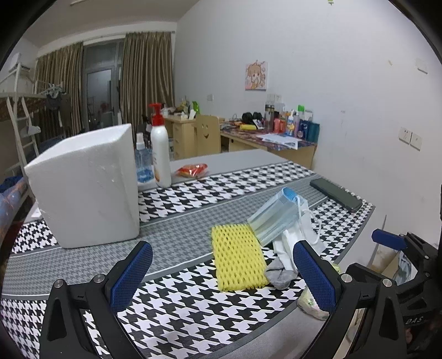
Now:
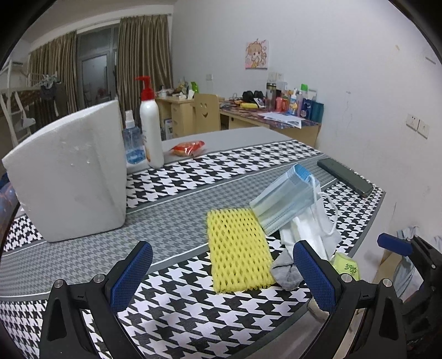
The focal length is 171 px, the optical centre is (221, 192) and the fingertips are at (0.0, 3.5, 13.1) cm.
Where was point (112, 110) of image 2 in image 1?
[129, 134]
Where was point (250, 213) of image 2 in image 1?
[248, 228]
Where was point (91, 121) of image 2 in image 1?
[117, 146]
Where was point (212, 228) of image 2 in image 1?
[216, 240]
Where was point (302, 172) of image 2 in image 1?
[290, 193]
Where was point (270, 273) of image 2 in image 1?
[264, 275]
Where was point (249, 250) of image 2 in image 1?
[247, 257]
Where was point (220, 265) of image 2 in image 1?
[223, 269]
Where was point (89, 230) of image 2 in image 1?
[106, 239]
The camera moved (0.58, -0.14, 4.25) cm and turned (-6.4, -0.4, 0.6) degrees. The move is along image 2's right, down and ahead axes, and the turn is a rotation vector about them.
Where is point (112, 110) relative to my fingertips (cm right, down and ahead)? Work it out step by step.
Same point in image 1: (129, 134)
Lens distortion: too large to triangulate
Depth by eye ≈ 19.5 cm
Right of the camera ≈ -16.4 cm
Down from the camera ≈ -12.4 cm
Offset = (right, down, depth) - fingertips = (-16.4, -12.4, 19.5) - (0.0, 3.5, 13.1) = (-16.4, -15.9, 6.4) cm
Would the fingertips close on that exact spot? no
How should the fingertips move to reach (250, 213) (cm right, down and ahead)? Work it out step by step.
Same point in image 1: (248, 228)
Lens distortion: small
With the camera's turn undone = (248, 228) rotated by (6.4, 0.4, -0.6) degrees = (249, 208)
Parallax in y = 208 - 213 = -5 px, too small to triangulate
Depth by eye ≈ 21.7 cm
Right of the camera = (x - centre x) * depth / focal length = (250 - 221) * 21.7 / 171 = 3.7 cm
Down from the camera = (y - centre y) * depth / focal length = (213 - 192) * 21.7 / 171 = 2.7 cm
Offset = (right, down, depth) - fingertips = (3.7, 2.7, 21.7) - (0.0, 3.5, 13.1) = (3.7, -0.8, 8.6) cm
Would the fingertips close on that exact spot? no
